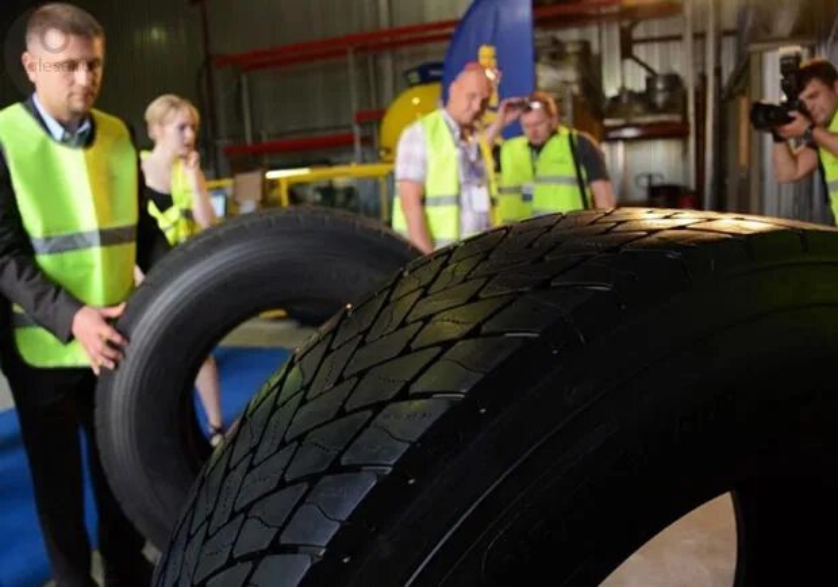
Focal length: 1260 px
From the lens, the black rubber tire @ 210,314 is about 3.412 m away.
